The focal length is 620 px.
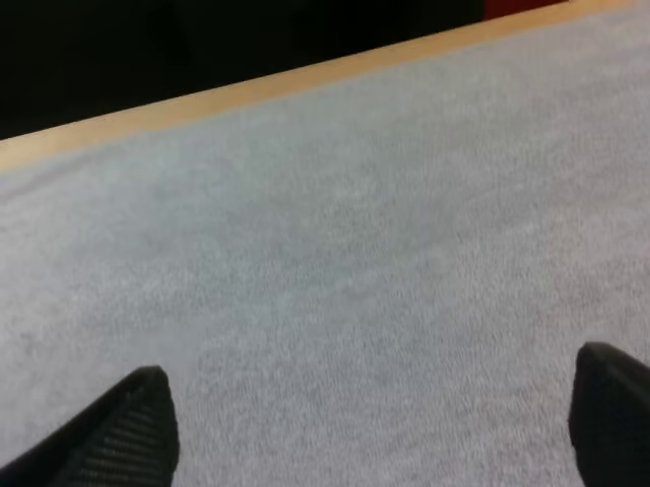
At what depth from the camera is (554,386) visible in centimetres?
33.8
